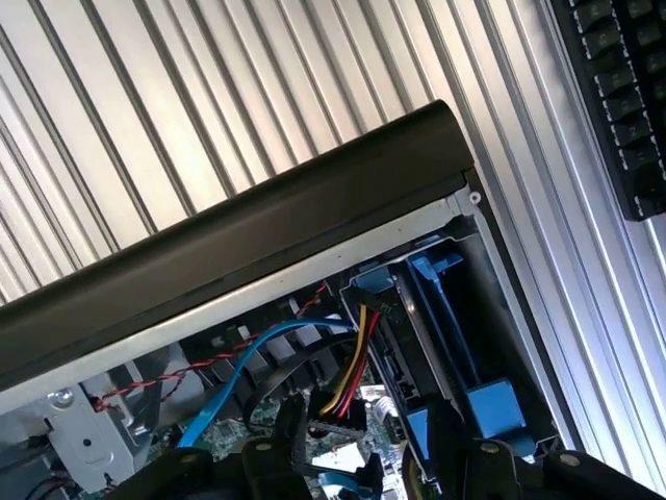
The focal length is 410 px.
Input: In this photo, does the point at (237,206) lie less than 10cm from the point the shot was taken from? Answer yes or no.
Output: no
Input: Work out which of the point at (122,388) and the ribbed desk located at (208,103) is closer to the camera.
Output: the point at (122,388)
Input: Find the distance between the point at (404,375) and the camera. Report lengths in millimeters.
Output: 206mm
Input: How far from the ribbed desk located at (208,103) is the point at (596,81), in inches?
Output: 11.8in
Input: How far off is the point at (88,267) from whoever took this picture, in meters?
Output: 0.196m
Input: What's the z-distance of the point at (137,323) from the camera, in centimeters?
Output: 19.1cm
